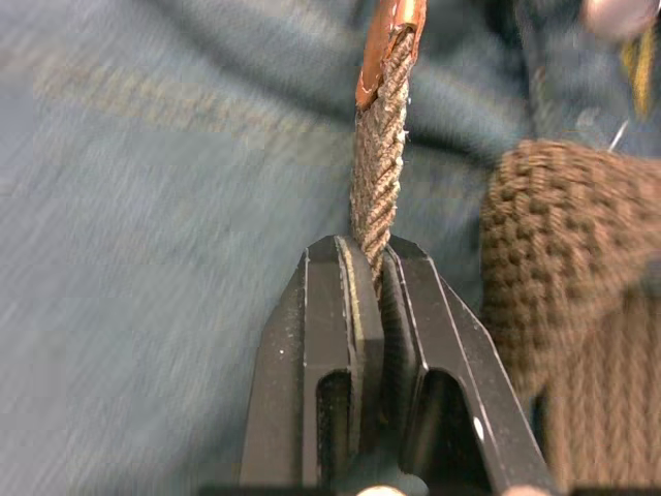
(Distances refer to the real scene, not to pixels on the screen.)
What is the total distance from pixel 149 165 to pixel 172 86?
2.5 cm

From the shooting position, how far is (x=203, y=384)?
0.307 feet

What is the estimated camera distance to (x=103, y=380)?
0.093 m

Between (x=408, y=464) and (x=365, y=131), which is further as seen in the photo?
(x=365, y=131)

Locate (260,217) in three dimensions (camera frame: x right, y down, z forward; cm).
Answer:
(-1.8, -0.8, 10.7)

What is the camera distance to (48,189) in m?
0.105

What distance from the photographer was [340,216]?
0.361 ft

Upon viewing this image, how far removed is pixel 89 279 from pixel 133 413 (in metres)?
0.034

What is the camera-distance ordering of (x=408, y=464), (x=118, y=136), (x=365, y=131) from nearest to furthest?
(x=408, y=464) < (x=365, y=131) < (x=118, y=136)

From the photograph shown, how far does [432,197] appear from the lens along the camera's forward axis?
0.374ft

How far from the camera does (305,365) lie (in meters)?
0.058

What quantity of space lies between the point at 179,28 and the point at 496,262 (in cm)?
11.0

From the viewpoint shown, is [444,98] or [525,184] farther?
[444,98]

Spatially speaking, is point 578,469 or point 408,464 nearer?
point 408,464

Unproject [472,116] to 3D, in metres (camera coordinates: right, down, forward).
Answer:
(0.041, -0.037, 0.115)

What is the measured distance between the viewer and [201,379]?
94mm

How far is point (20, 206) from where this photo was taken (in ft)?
0.338

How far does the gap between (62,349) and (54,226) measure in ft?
0.102

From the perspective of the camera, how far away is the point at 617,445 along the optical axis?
9.5cm

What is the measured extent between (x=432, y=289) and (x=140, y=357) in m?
0.069

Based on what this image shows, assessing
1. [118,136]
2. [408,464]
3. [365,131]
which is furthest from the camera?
[118,136]

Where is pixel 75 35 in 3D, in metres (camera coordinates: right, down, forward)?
(-0.074, -0.062, 0.117)

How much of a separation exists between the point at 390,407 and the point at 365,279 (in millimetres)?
21
